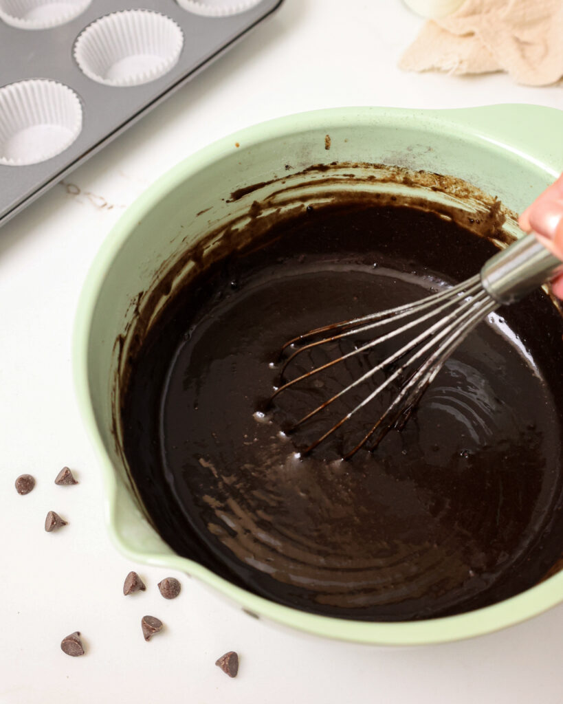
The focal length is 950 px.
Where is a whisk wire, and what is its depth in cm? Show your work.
Position in the image: (414, 378)
Opposite edges: (304, 454), (486, 293)
Apparent span = sqrt((486 - 304)^2 + (454 - 293)^2) = 243 px
Real span ≈ 11.6 cm
Distance = focal length * real span / apparent span = 950 * 11.6 / 243 = 45.3 cm
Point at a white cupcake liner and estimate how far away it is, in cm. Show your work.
Position in the image: (128, 48)
Opposite edges: (75, 58), (182, 38)
Apparent span = sqrt((182 - 75)^2 + (58 - 38)^2) = 109 px
Real span ≈ 6.7 cm
Distance = focal length * real span / apparent span = 950 * 6.7 / 109 = 58.4 cm
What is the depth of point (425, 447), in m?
0.497
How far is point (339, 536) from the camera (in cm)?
47.5
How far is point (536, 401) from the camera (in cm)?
52.5
